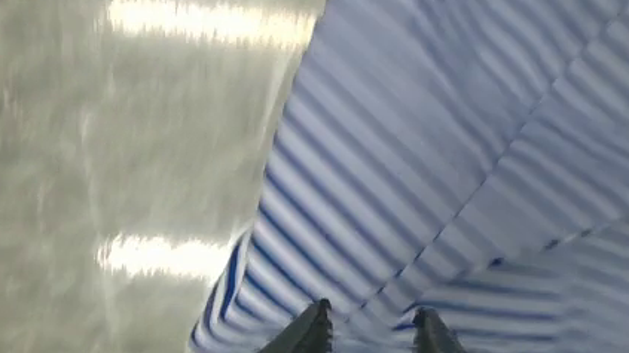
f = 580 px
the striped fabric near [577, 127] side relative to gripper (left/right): right
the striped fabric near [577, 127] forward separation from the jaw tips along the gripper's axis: 9.6 cm
